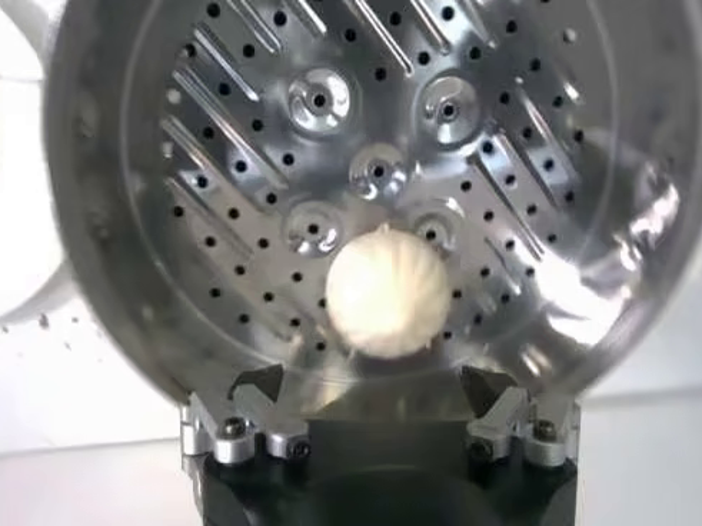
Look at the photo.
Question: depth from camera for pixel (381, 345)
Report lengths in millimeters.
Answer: That's 276 millimeters.

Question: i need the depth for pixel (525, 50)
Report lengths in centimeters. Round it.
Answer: It's roughly 26 centimeters from the lens.

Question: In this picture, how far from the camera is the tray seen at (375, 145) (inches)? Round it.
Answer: I'd say 11 inches.

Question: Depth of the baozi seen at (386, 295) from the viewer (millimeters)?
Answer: It's 260 millimeters away.

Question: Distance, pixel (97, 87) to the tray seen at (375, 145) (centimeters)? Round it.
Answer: Around 14 centimeters.

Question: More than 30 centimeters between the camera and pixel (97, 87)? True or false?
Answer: false

